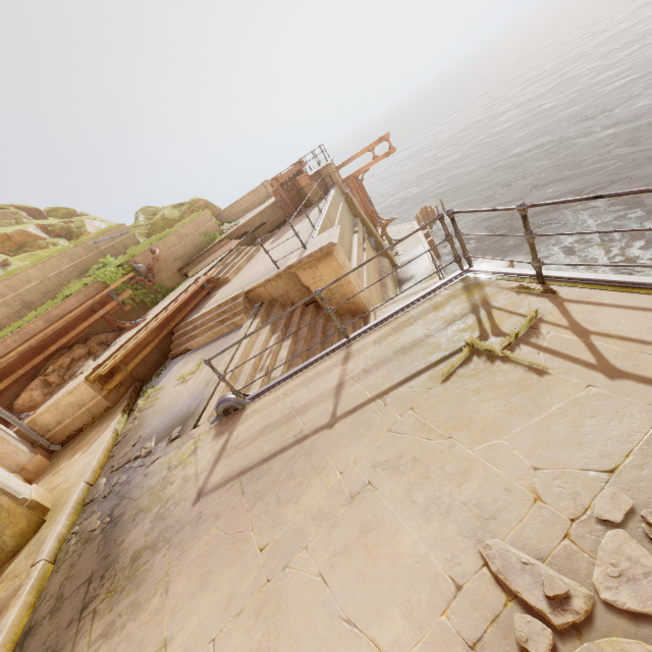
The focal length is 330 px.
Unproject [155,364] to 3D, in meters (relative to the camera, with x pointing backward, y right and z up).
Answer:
(-10.15, -5.31, -1.19)

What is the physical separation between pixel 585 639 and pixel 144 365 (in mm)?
10655

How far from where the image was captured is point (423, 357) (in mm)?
3996

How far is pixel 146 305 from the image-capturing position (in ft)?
43.2

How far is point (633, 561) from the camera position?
1.76 m

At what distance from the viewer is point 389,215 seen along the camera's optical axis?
3906 centimetres

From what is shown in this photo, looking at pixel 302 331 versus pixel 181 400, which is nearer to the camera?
pixel 181 400

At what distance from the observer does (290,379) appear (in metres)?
5.27

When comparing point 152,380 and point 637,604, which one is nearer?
point 637,604

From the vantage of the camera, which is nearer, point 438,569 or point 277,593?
point 438,569

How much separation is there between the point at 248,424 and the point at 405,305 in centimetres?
302

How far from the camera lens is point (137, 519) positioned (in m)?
4.54

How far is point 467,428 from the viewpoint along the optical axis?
9.62ft

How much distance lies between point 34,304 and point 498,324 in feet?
46.6

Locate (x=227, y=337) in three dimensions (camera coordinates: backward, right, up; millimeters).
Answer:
(-8945, -2698, -321)

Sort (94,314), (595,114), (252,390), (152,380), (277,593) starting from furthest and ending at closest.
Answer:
(595,114)
(94,314)
(152,380)
(252,390)
(277,593)

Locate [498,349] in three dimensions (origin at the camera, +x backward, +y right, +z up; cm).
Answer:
(-345, 183, -25)

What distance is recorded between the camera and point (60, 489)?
6.34 m

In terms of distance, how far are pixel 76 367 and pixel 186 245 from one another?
7690 millimetres

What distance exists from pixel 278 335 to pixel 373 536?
6.06 m

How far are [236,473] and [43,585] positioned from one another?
310 cm

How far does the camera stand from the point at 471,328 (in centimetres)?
394

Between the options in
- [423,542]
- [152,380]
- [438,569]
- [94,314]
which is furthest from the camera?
[94,314]
